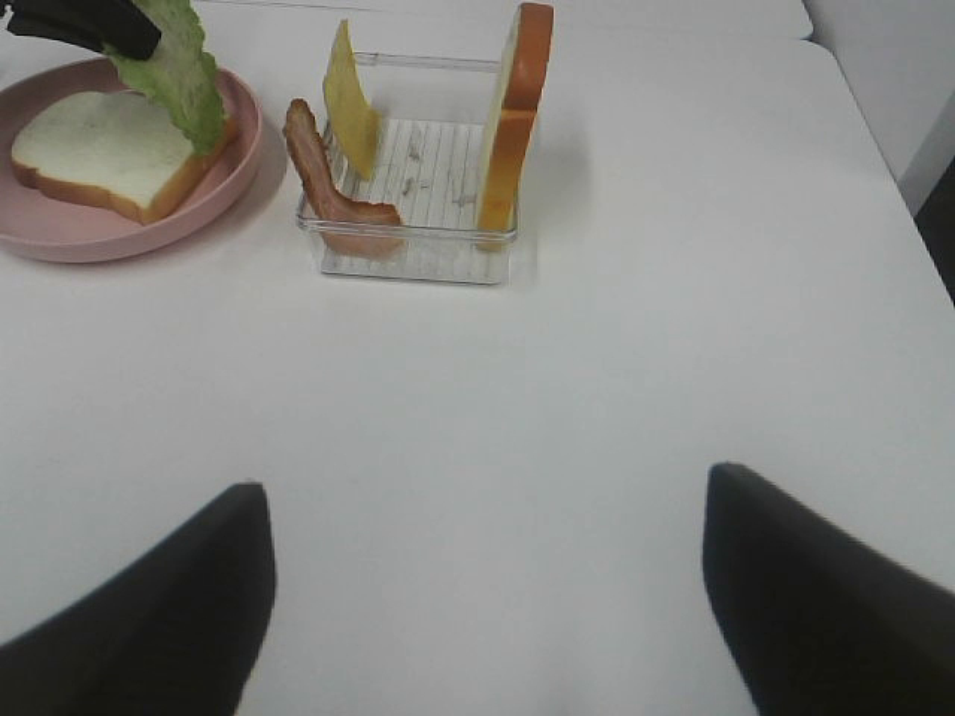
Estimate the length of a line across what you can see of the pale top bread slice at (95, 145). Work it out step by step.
Real span ≈ 13.2 cm
Endpoints: (25, 126), (202, 176)
Span in the image = √((202 - 25)² + (176 - 126)²) = 184 px
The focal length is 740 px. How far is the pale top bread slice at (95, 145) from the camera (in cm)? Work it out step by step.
Depth = focal length · real span / span in the image = 740 · 13.2 / 184 = 53.1 cm
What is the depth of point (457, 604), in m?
0.345
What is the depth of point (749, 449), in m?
0.404
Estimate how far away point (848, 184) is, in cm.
55.0
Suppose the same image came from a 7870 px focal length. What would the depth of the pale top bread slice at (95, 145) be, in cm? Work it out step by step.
Depth = focal length · real span / span in the image = 7870 · 13.2 / 184 = 564.6 cm
